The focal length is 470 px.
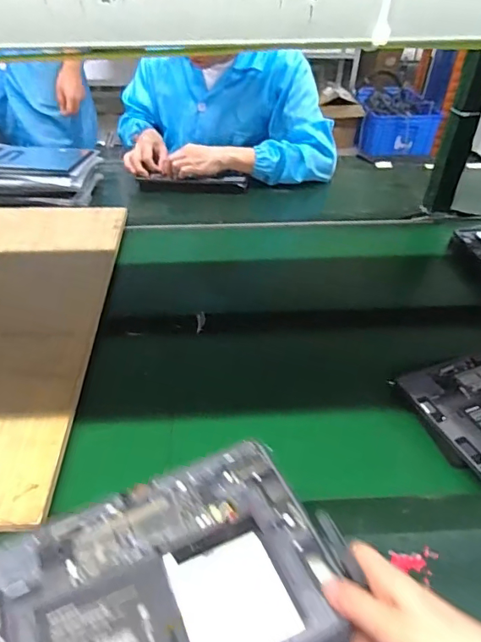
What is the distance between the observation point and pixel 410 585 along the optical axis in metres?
0.302

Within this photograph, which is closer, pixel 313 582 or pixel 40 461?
pixel 313 582

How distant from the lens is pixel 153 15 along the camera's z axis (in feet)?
0.726

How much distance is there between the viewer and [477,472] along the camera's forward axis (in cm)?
51.2

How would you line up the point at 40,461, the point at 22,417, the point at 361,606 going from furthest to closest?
1. the point at 22,417
2. the point at 40,461
3. the point at 361,606

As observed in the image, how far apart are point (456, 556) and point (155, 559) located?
30.9cm

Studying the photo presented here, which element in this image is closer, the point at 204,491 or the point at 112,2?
the point at 112,2

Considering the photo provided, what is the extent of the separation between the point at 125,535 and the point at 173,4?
1.138ft

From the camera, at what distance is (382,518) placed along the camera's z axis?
1.574ft

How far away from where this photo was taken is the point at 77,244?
0.881 m

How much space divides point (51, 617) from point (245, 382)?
1.678 feet

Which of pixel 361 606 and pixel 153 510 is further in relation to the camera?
pixel 153 510

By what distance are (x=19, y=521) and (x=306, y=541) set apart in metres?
0.290

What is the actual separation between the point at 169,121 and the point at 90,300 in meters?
0.725

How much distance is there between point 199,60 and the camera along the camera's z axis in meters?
1.172

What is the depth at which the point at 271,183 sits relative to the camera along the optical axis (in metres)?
1.137

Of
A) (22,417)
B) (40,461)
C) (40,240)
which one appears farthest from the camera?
(40,240)

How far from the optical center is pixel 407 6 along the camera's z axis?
227 mm

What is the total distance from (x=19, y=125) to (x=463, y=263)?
1.364 m

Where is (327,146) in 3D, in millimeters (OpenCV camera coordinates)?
(195, -389, 1124)

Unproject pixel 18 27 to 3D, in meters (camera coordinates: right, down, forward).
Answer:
(-0.098, -0.127, 0.217)

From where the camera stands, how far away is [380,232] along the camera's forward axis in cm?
106.1

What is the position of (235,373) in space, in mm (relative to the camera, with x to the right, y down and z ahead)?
(-9, 90, 795)
